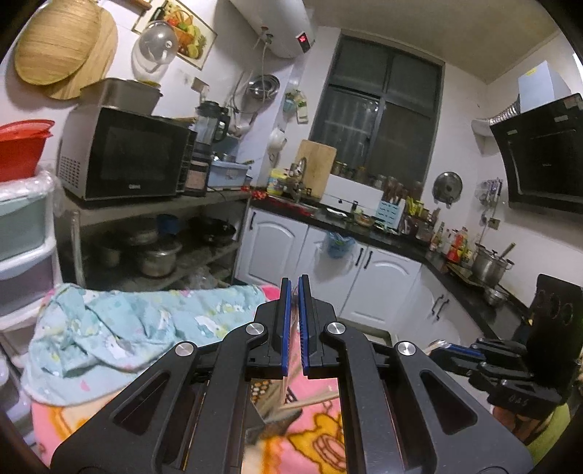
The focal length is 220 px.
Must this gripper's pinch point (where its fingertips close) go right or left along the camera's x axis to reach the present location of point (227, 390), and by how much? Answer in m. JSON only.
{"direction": "left", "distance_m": 0.017}

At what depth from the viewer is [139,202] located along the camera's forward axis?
61.4cm

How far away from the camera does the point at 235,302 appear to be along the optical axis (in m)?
0.652

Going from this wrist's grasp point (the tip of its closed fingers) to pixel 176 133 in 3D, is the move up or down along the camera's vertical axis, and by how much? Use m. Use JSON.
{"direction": "up", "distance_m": 0.379}

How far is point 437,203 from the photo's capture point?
1.687 meters

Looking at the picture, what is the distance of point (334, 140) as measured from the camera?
2005 millimetres

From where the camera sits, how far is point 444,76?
1.435 metres

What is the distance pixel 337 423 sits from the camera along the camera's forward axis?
331 mm

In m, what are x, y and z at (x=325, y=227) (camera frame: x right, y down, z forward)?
(0.219, -0.032, 1.427)

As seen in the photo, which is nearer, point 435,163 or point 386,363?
point 386,363

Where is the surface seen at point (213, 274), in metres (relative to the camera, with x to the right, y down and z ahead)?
(-0.496, 0.265, 1.372)

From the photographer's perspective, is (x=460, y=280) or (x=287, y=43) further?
(x=287, y=43)

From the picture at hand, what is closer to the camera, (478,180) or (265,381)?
(265,381)

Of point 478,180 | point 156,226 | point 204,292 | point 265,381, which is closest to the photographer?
point 265,381

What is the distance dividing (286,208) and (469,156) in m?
1.769

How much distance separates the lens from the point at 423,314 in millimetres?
1078

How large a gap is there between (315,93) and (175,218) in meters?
1.628

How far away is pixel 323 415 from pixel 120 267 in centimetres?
94.1

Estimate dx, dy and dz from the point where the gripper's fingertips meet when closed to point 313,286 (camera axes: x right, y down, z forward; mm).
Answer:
(160, 336, 1400)

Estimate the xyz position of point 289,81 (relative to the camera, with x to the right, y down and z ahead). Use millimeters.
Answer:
(-15, -1249, 1552)

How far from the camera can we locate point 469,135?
1456mm

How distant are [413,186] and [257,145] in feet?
4.561

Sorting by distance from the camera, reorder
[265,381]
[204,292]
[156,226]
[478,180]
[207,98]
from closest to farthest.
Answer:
1. [265,381]
2. [204,292]
3. [156,226]
4. [207,98]
5. [478,180]

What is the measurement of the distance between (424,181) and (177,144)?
6.226 ft

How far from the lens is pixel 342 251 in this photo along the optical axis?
4.351 feet

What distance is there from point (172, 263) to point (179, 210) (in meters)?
0.559

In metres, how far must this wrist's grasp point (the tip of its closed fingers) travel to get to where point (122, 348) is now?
0.443
